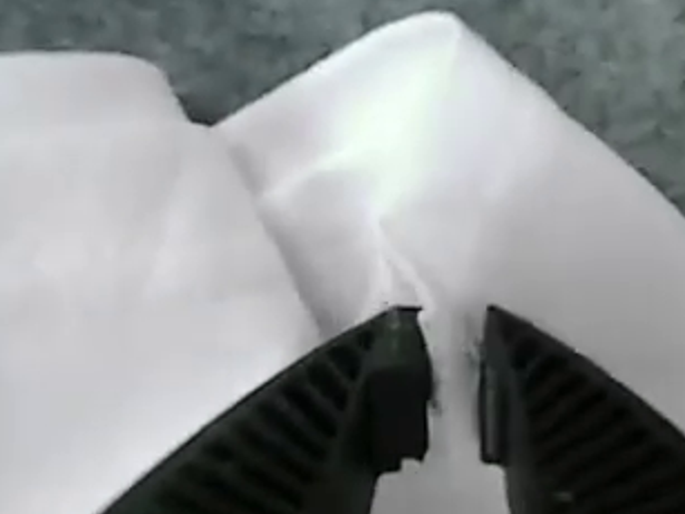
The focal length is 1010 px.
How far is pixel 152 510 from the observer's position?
0.10 metres

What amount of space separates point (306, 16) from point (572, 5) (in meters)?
0.03

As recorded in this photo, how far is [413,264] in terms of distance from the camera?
0.13 metres

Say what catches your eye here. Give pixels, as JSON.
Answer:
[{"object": "white shirt", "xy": [43, 305]}]

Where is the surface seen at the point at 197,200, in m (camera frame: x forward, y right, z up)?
(0.122, -0.017, 0.007)

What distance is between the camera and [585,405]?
0.11 metres

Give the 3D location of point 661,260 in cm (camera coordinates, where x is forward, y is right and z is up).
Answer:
(12.4, 4.0, -0.1)

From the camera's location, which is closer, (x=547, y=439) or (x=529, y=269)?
(x=547, y=439)

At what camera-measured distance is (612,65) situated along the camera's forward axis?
0.392ft

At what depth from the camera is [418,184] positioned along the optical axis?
12.2cm

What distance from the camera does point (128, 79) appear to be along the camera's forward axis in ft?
0.39

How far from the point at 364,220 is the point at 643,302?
0.04 m

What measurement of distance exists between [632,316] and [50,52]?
77 millimetres

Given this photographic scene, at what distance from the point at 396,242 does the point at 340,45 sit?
2.5 centimetres

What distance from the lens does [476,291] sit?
0.13 metres

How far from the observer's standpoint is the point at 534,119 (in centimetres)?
11.9

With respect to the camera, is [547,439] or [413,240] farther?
[413,240]
